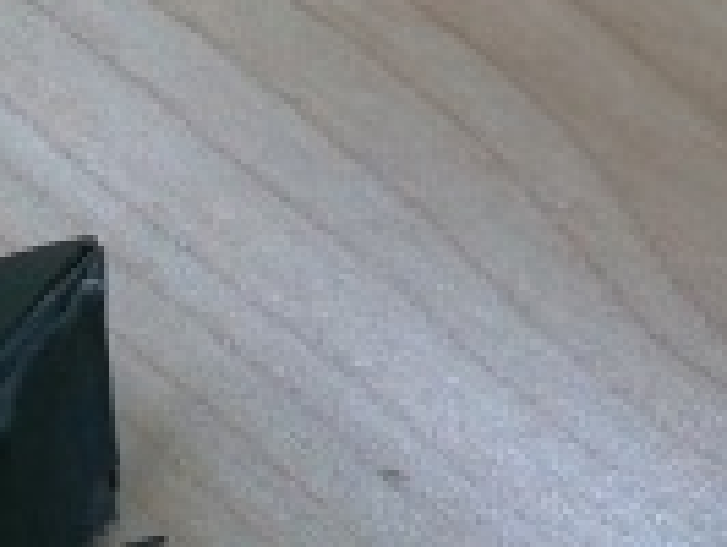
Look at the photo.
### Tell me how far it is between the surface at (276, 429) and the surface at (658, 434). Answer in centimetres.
Roughly 3.4cm

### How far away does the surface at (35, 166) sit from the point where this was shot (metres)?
Roughly 0.121m

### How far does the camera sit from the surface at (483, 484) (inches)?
Roughly 4.1in

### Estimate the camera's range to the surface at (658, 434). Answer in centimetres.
Roughly 10.6cm

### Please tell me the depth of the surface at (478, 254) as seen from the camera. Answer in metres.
Roughly 0.115m

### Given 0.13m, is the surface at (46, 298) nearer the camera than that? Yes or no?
Yes

